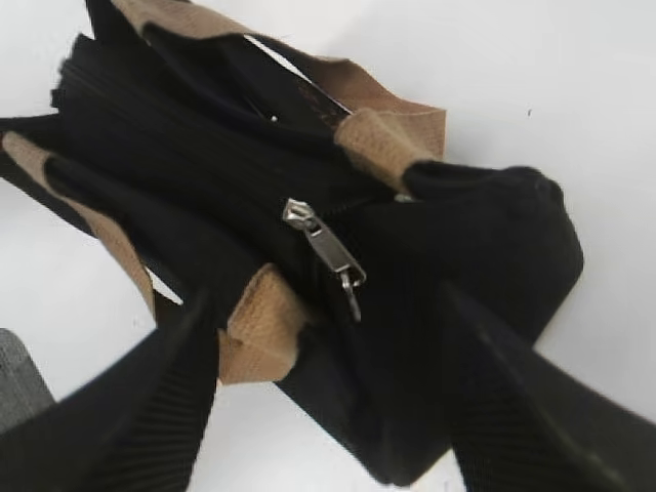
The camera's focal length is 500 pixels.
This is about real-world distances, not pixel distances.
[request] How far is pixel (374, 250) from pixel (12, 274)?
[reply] Looks like 38.7 centimetres.
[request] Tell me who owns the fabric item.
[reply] I can't tell who owns it from the photo.
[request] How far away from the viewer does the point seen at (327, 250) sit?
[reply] Its depth is about 19.6 centimetres.
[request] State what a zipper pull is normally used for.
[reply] It is gripped to slide a zipper open or closed.
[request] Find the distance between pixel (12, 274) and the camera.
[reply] About 44.8 centimetres from the camera.
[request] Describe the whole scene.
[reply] A crumpled piece of black and tan fabric lies on a white surface, with a metal zipper pull near its middle. Dark, blurry gripper fingers reach in from the bottom of the view, and part of a dark grey object shows at the left edge.
